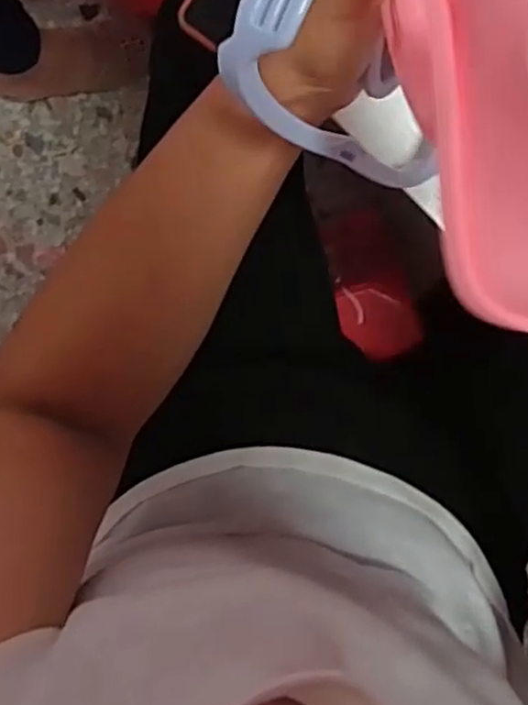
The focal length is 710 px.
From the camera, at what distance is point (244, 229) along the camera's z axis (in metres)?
0.302

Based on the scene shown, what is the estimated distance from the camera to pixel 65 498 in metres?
0.315

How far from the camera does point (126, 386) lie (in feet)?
1.130

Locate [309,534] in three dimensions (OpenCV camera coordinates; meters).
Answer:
(0.028, 0.100, 0.424)

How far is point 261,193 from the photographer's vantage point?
0.289 meters

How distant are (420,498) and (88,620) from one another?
25.6 cm

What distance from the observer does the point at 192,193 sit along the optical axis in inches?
10.88

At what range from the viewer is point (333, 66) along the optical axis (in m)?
0.221

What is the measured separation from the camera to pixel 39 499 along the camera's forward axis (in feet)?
0.994

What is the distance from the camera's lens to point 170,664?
9.68 inches

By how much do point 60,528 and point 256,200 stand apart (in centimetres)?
15.5

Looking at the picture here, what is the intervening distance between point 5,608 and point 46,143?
0.967 m

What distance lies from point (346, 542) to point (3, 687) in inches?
9.33

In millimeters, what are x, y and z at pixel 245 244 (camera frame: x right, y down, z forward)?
(-7, -51, 317)

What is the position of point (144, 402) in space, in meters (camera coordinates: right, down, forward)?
(-0.056, 0.021, 0.358)

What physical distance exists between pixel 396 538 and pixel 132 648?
0.229m

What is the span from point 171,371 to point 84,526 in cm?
7.7

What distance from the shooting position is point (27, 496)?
299mm
